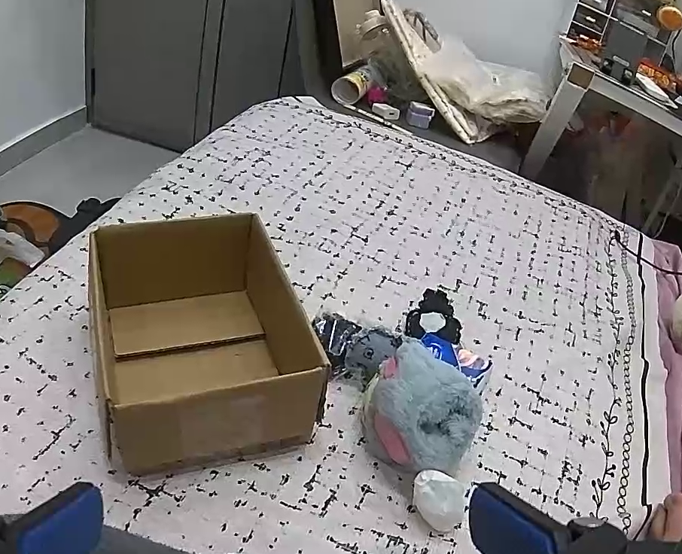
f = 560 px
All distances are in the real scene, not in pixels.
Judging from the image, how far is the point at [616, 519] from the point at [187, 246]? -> Around 47.2 centimeters
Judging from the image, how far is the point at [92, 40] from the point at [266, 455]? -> Around 170.6 centimeters
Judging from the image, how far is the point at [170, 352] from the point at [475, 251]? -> Around 40.4 centimeters
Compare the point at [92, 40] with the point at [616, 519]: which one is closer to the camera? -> The point at [616, 519]
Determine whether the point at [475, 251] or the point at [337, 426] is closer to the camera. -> The point at [337, 426]
